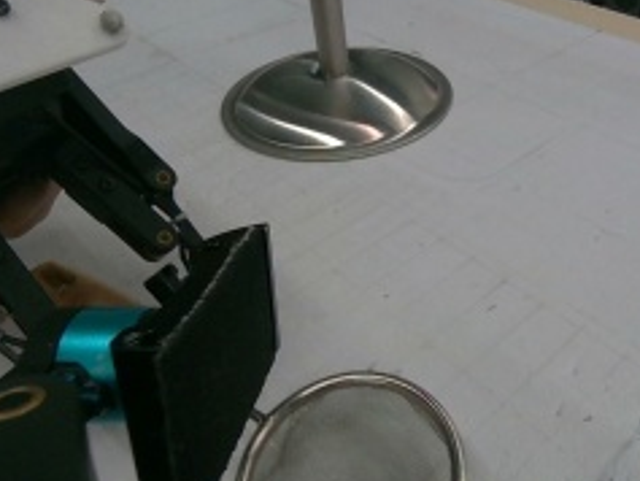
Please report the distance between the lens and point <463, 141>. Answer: 0.331 m
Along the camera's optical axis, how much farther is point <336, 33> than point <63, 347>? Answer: 0.280 m
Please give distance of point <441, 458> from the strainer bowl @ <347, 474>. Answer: 0.031 m
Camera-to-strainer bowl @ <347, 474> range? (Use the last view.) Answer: 0.191 m
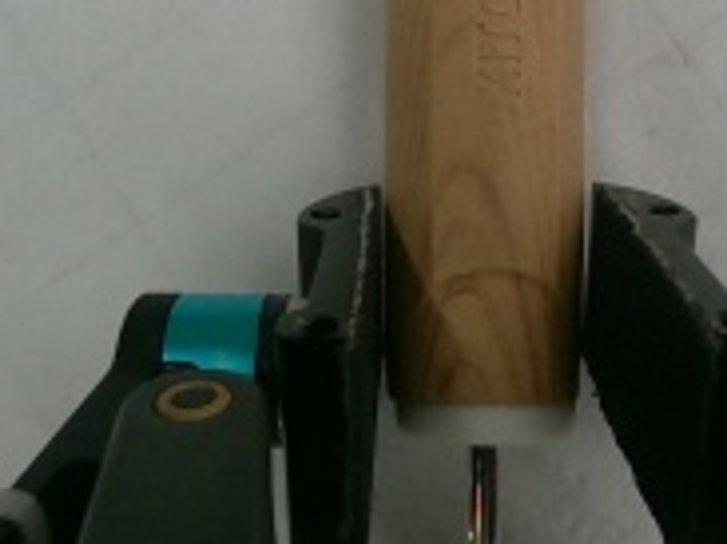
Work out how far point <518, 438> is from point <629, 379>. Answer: 0.012 m
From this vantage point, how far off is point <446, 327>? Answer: 0.084 m
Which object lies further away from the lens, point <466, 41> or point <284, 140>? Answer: point <284, 140>
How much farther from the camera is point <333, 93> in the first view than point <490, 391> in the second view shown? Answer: 0.290 m
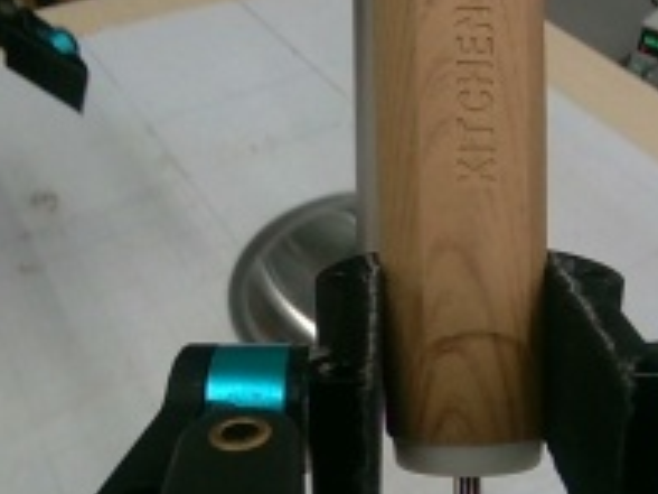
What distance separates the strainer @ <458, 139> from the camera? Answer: 0.093 m
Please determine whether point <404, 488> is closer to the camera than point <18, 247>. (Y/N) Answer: Y
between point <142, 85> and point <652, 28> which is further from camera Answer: point <652, 28>
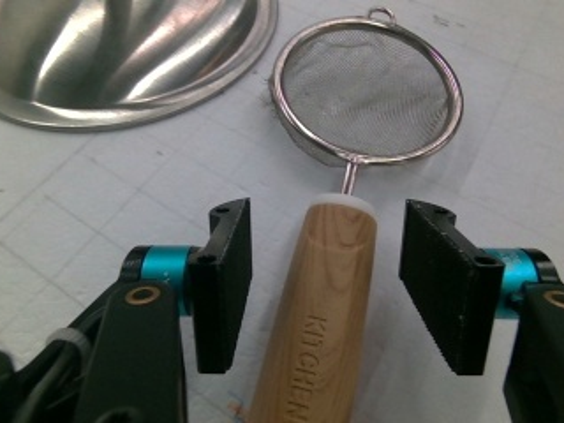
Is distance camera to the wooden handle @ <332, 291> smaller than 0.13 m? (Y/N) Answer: Y
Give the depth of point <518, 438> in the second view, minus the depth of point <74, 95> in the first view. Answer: -0.127 m
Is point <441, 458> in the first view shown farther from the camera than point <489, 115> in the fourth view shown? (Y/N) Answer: Y
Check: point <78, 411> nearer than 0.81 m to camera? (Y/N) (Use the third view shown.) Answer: Y
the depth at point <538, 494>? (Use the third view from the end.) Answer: 0.107 m
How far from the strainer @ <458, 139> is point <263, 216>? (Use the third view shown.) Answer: 0.333 m
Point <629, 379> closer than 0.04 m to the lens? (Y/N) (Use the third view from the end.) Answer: N
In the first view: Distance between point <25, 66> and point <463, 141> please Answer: 0.232 m
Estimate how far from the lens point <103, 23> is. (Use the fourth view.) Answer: 0.167 m
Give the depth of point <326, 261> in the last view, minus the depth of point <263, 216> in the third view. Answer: -0.321 m
